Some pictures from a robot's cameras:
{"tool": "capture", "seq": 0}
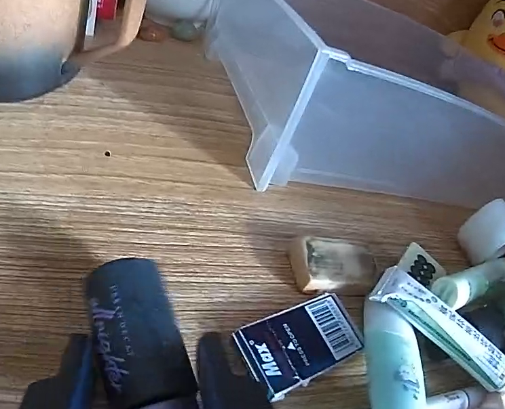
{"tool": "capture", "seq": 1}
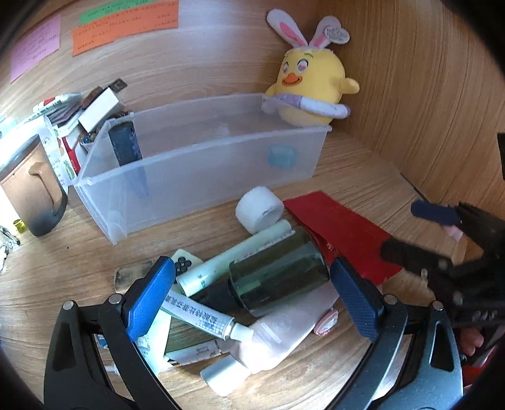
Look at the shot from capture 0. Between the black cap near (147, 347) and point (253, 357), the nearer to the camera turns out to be the black cap near (147, 347).
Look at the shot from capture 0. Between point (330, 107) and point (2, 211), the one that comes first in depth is point (2, 211).
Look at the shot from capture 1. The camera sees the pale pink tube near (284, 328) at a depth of 105 millimetres.
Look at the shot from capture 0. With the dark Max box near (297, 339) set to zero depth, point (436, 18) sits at 306 millimetres.
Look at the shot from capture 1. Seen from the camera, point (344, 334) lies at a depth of 111 millimetres.
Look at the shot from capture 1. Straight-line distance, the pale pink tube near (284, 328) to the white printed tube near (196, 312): 56 millimetres.
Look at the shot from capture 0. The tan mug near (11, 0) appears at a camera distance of 147 millimetres.
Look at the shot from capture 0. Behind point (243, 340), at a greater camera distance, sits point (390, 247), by 77 millimetres.
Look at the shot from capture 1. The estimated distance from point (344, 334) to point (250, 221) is 122 millimetres.
